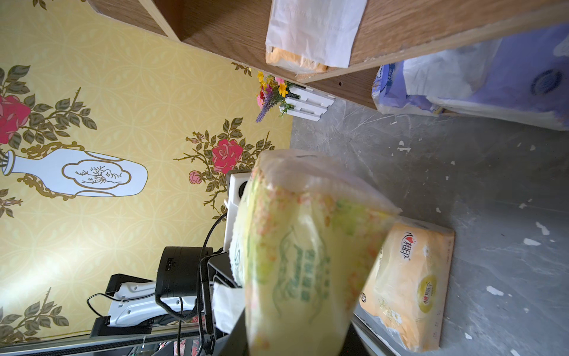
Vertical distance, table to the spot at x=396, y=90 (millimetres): 65
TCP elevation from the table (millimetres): 222
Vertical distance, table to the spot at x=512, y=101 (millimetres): 74
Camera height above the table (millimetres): 265
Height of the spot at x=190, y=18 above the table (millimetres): 306
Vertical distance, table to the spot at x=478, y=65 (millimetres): 89
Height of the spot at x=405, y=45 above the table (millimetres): 171
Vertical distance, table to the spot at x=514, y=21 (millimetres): 170
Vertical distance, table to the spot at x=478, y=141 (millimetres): 0
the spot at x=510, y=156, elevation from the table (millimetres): 0
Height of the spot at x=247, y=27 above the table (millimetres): 245
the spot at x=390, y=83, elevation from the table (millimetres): 69
